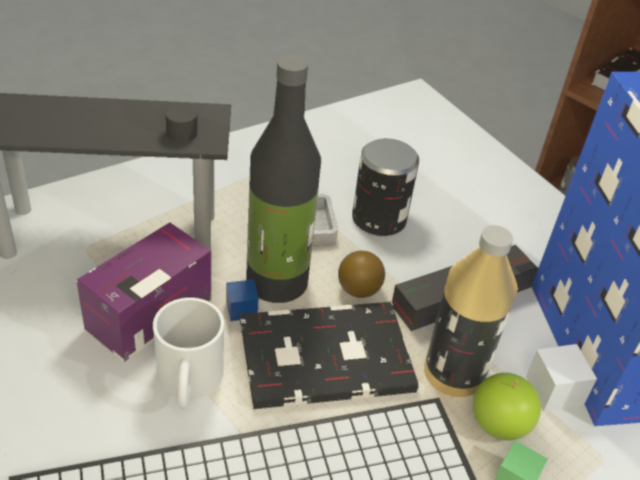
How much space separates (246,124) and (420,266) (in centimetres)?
171.8

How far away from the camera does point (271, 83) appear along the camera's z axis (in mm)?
2853

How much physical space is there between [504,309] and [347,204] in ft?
1.18

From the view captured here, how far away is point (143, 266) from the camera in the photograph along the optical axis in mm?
879

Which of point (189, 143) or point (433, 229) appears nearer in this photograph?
point (189, 143)

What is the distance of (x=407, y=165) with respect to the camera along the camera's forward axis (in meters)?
1.00

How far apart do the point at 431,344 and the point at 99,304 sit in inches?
13.89

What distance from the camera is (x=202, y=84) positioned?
2.81 m

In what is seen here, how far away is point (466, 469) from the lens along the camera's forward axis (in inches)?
31.71

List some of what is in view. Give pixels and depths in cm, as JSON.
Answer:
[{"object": "bottle", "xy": [472, 316], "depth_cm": 80.1}]

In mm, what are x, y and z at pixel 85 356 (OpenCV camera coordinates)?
(-254, 126, 885)

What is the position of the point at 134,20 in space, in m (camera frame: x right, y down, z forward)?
(-0.702, -0.831, 3.093)

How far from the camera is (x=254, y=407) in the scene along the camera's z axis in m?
0.85

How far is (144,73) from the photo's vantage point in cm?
283.1

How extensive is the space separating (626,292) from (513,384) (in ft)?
0.47

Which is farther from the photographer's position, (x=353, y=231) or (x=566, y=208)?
(x=353, y=231)

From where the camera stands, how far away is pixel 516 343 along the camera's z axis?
951 millimetres
